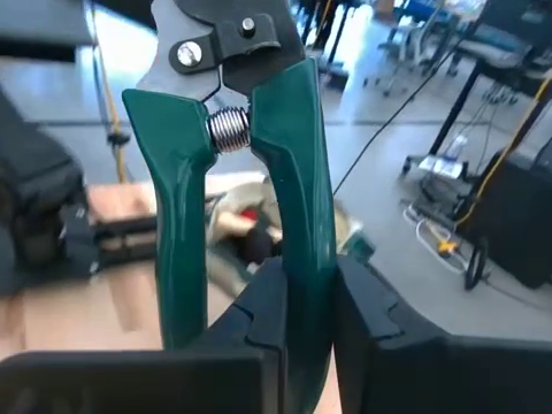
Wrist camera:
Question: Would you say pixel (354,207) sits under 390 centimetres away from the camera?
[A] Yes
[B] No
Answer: [A]

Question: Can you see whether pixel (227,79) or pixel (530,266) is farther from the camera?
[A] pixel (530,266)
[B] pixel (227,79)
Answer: [A]

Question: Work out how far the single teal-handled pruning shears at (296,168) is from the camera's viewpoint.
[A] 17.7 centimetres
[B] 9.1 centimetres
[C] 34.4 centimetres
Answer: [B]

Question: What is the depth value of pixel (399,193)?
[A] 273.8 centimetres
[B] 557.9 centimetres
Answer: [A]

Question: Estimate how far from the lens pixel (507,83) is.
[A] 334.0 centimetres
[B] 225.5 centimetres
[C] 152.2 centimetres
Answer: [B]

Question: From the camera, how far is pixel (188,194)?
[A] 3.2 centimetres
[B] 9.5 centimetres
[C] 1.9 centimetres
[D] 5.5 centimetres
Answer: [B]

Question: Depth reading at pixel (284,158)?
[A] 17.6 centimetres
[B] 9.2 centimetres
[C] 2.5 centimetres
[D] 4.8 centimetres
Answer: [B]

